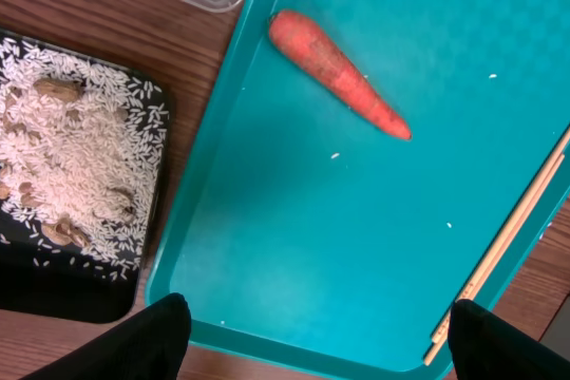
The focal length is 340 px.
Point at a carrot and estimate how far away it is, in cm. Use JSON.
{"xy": [297, 35], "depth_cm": 21.7}
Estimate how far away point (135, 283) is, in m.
0.276
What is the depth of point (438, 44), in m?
0.255
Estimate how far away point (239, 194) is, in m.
0.274
